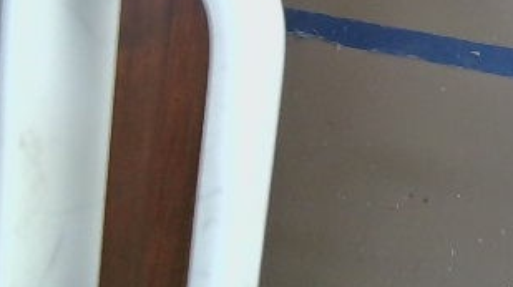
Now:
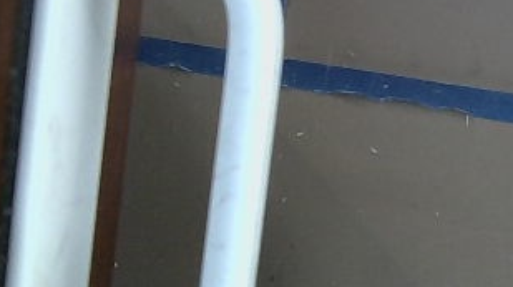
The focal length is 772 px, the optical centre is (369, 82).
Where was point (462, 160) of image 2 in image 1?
out of view
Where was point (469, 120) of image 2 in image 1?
out of view
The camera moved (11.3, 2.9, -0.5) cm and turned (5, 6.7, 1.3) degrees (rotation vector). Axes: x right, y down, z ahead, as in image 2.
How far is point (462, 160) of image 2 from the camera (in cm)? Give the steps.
Match in image 1: out of view, so can't triangulate
Estimated depth: about 25.3 cm
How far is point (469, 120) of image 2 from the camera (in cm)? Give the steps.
Match in image 1: out of view, so can't triangulate
Estimated depth: about 25.2 cm
